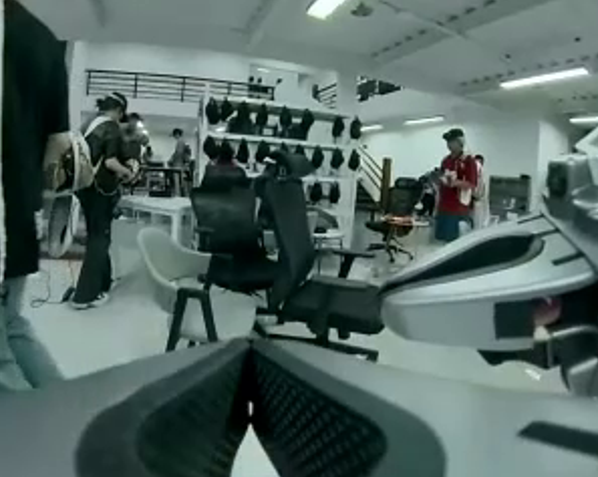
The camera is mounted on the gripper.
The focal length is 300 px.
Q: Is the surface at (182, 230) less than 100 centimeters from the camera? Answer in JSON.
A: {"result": false}
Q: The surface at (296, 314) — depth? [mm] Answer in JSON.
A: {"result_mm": 1458}
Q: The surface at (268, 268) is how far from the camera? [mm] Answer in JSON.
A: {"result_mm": 1939}
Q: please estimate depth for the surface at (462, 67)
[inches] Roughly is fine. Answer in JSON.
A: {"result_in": 157}
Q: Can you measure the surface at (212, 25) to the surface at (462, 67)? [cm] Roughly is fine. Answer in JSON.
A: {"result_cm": 368}
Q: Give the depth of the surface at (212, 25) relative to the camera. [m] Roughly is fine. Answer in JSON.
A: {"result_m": 3.06}
